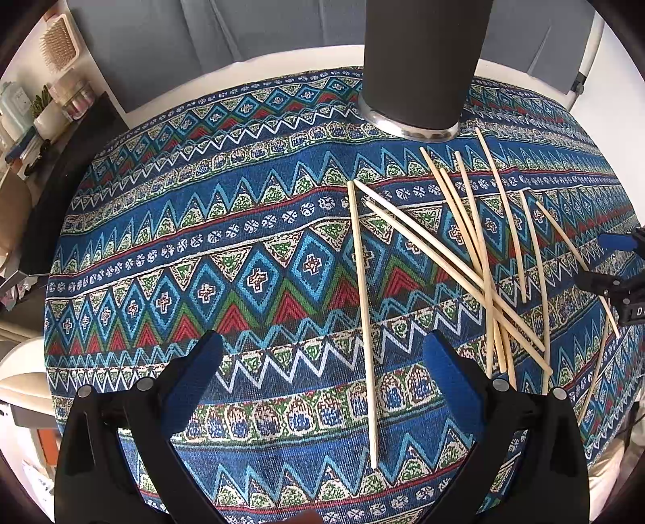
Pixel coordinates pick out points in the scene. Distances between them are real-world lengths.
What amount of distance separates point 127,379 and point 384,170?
26.4cm

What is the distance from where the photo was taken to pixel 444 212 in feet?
0.563

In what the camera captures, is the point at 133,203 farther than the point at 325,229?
Yes

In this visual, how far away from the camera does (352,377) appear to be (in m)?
0.132

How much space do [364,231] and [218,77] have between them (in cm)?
39.0

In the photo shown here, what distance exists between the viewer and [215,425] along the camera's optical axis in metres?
0.121

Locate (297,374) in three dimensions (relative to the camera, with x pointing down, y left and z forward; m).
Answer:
(0.065, 0.014, 0.134)

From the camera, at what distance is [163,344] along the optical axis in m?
0.140

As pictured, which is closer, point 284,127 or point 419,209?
point 419,209

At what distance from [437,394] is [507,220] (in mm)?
153

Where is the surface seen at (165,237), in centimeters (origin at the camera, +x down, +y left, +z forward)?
(-2.2, 12.9, 17.4)

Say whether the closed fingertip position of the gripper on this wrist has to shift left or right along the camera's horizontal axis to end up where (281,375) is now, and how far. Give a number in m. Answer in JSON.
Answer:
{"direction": "left", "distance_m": 0.024}

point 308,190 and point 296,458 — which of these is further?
point 308,190

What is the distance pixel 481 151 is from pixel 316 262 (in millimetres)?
208

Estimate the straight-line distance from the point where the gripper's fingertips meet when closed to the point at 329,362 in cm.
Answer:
2.3

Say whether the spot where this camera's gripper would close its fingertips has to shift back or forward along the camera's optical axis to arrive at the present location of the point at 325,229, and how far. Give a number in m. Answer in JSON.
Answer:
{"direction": "forward", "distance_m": 0.036}

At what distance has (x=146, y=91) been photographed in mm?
279

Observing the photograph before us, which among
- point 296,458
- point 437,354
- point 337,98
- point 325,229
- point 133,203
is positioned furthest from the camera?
point 337,98

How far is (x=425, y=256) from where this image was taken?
0.158 metres

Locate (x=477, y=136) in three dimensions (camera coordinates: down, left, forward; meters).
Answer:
(-0.140, -0.172, 0.206)

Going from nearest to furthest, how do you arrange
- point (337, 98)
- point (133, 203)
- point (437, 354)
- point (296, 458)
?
point (437, 354), point (296, 458), point (133, 203), point (337, 98)

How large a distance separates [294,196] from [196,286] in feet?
0.318

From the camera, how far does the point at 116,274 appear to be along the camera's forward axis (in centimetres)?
16.3

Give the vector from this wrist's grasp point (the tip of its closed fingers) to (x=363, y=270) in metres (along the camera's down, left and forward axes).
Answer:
(-0.031, -0.026, 0.022)

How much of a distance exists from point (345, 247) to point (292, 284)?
0.139 ft

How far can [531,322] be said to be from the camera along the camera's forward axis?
13.2 centimetres

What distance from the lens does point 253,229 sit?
0.172m
